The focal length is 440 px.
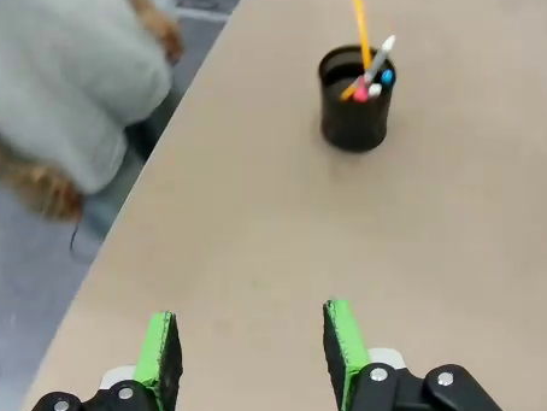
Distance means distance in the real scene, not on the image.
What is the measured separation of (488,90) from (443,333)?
1.068 feet

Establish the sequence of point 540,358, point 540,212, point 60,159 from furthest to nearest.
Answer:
1. point 60,159
2. point 540,212
3. point 540,358

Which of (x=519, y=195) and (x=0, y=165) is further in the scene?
(x=0, y=165)

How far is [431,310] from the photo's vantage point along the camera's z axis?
421 mm

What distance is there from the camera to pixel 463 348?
40.0 centimetres

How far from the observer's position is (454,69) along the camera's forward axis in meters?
0.55

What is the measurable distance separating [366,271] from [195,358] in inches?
7.78

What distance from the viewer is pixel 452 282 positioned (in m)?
0.43

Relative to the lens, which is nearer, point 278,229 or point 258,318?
point 258,318

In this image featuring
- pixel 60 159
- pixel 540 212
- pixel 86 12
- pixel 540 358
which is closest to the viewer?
pixel 540 358

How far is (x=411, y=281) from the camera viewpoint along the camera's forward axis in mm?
436

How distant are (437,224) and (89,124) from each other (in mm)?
503

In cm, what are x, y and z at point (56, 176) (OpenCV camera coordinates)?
(-33.1, -4.5, 60.9)

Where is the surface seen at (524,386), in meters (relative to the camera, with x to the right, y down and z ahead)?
(0.264, 0.183, 0.374)

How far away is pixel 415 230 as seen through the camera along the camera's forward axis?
0.46 m

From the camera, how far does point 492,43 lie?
0.56 meters

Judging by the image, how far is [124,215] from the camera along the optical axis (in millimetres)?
502

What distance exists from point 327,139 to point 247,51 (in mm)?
188

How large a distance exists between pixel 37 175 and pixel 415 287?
0.54 meters

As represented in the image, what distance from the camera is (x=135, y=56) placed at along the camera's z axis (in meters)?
0.64

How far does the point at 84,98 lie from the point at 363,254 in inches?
17.64

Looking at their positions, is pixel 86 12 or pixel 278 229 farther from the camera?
pixel 86 12

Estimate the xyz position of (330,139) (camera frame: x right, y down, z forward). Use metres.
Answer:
(0.067, -0.077, 0.504)
